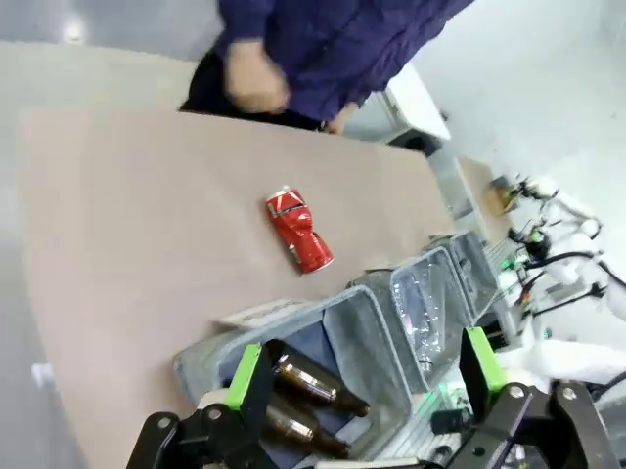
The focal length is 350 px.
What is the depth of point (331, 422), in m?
0.470
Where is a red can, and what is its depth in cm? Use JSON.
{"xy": [288, 209], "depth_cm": 50.6}
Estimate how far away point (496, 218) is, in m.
2.408
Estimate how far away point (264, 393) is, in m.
0.122
